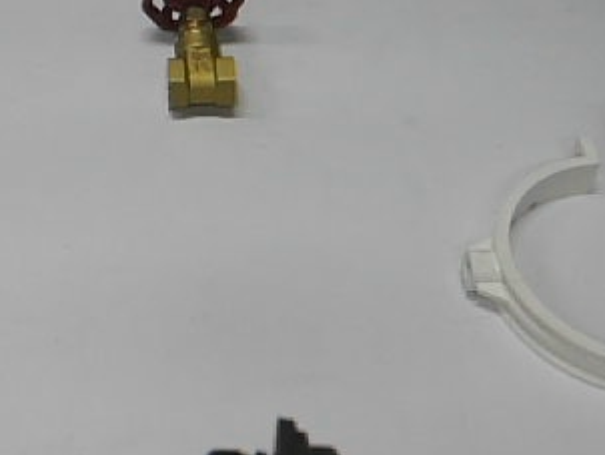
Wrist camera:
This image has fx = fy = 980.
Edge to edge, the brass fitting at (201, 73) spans twenty-seven millimetres.
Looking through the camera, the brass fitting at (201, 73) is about four hundred eighty-one millimetres away.
